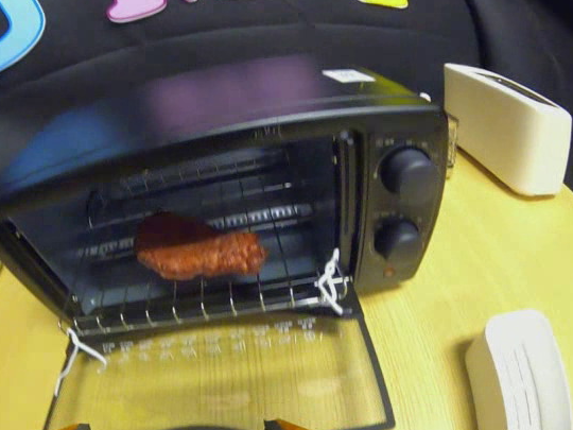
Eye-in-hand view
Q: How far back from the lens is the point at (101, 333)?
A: 27.2 centimetres
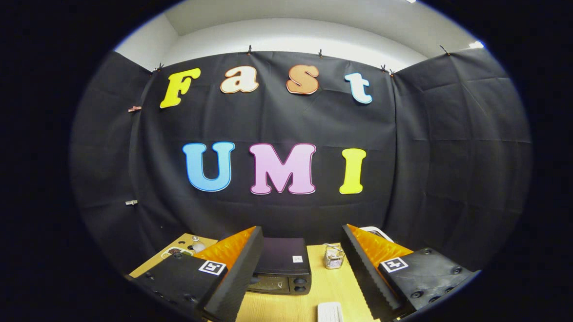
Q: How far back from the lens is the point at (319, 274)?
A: 45.0 centimetres
